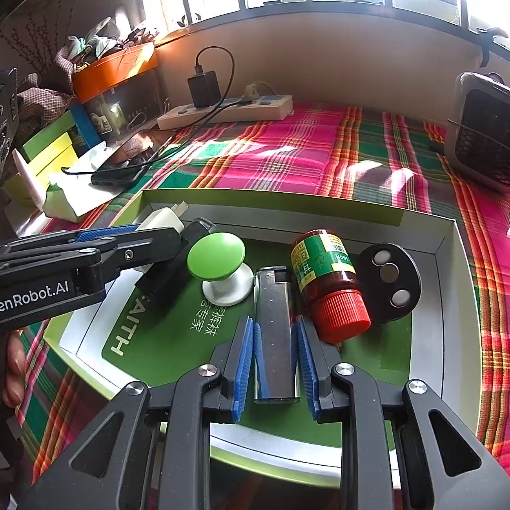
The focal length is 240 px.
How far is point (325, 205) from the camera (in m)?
0.148
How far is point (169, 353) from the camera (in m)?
0.128
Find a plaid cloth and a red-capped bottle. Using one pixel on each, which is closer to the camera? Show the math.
Plaid cloth: pixel (349, 153), depth ≈ 24.4 cm
Red-capped bottle: pixel (323, 268), depth ≈ 11.7 cm
Depths: 11.7 < 24.4
Closer: red-capped bottle
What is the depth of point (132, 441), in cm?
4.2
